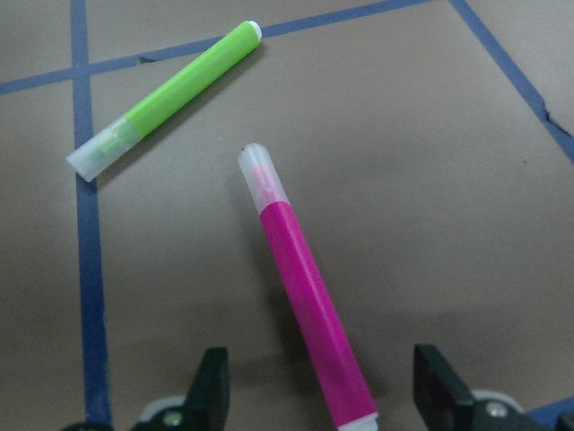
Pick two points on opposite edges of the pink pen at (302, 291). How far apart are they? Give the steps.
Actual size ~ 1.5 cm
Edge pixels: (289, 297), (323, 282)
Apparent size = sqrt((323 - 289)**2 + (297 - 282)**2) = 37 px
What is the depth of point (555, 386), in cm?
15.7
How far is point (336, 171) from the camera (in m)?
0.209
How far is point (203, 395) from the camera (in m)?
0.120
